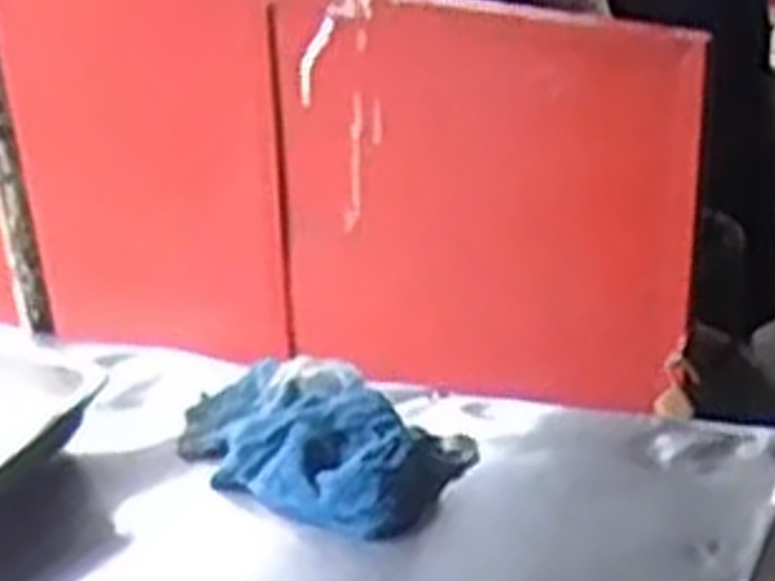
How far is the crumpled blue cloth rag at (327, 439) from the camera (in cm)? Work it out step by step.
Endpoints: (199, 399), (438, 501)
Real size ≈ 15.1 cm
Size in pixels = √((438 - 199)² + (501 - 399)²) = 260 px
Focal length ≈ 1650 px
Distance from the camera = focal length × real size / size in pixels = 1650 × 15.1 / 260 = 95.8 cm
